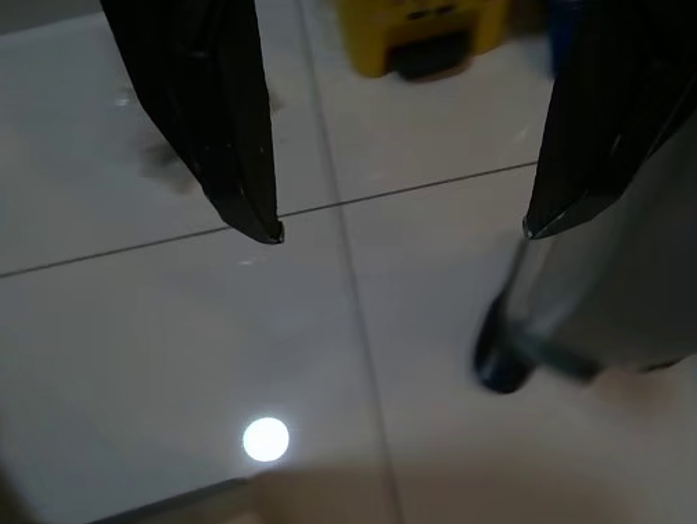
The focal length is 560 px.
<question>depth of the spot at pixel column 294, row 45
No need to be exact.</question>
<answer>667 mm or so.</answer>
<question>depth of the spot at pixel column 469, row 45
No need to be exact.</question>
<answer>641 mm or so.</answer>
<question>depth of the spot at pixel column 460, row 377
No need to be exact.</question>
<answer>599 mm or so.</answer>
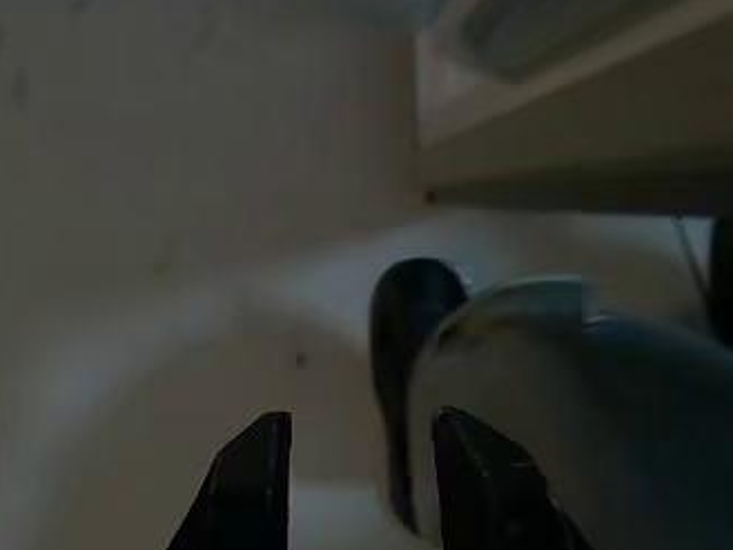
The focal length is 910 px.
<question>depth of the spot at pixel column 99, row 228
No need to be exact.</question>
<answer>629 mm or so.</answer>
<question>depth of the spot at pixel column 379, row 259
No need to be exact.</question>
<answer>640 mm or so.</answer>
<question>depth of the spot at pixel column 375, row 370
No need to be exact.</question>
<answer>625 mm or so.</answer>
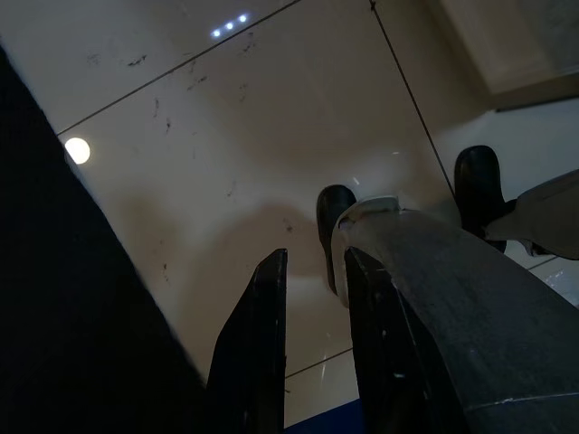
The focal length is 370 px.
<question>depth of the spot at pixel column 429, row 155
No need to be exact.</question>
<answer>627 mm or so.</answer>
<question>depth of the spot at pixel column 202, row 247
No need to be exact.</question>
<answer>654 mm or so.</answer>
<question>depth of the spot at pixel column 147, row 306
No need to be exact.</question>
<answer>666 mm or so.</answer>
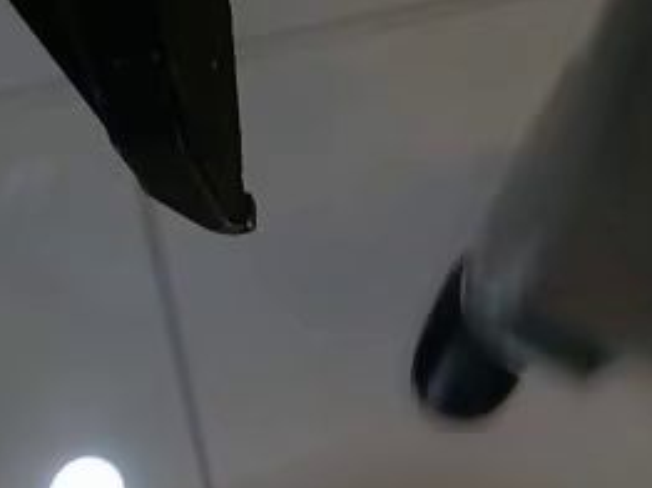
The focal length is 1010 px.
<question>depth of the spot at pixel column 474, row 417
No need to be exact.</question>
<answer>641 mm or so.</answer>
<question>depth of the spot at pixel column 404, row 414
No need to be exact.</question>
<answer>651 mm or so.</answer>
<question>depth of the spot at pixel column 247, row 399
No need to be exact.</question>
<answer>658 mm or so.</answer>
